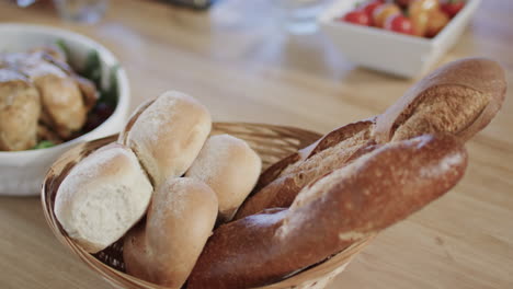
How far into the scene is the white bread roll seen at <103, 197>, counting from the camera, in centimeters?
64.0cm.
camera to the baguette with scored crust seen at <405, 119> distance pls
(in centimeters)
64.8cm.
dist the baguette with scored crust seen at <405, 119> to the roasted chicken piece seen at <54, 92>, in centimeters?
37.9cm.
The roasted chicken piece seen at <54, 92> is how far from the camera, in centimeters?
83.0cm.
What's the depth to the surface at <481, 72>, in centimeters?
63.5cm.
